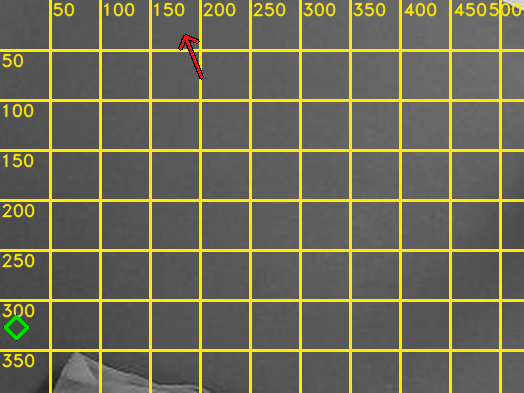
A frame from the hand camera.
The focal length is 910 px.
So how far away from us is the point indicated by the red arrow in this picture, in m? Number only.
0.365
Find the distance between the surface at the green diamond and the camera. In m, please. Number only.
0.289
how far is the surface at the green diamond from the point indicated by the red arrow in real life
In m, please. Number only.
0.136
